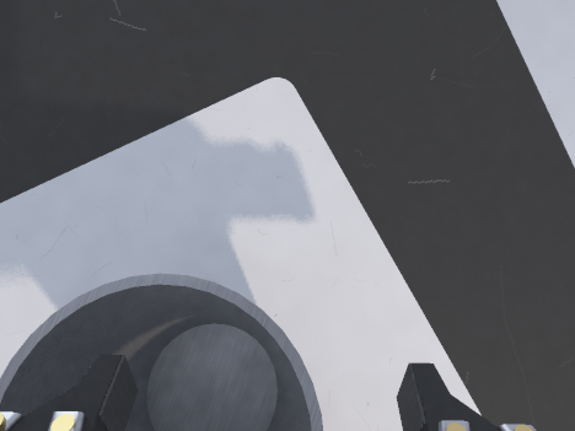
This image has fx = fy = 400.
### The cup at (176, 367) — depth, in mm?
It's roughly 174 millimetres from the lens.

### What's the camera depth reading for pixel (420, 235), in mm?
Estimated at 188 millimetres.

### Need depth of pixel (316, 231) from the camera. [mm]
Approximately 189 millimetres.

